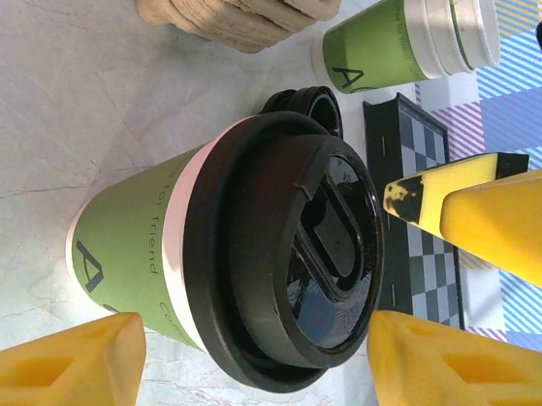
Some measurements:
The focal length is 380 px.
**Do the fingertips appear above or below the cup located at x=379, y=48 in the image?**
Below

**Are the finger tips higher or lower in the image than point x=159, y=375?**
Higher

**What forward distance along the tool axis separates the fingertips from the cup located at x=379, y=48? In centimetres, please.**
About 27.0 cm

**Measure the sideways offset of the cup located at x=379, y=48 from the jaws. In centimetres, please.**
10.7 cm right

